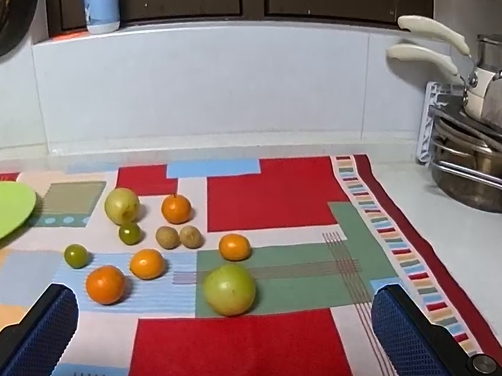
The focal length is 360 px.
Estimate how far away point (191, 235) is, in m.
0.424
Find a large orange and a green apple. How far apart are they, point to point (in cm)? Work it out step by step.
Large orange: at (106, 285), depth ≈ 33.2 cm
Green apple: at (230, 290), depth ≈ 31.7 cm
Offset across the image ≈ 12.2 cm
Depth offset = 33.2 - 31.7 = 1.5 cm
Total distance = sqrt(offset across the image^2 + depth offset^2) = sqrt(12.2^2 + 1.5^2) = 12.3 cm
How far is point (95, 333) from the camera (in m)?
0.306
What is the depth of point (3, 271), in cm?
37.9
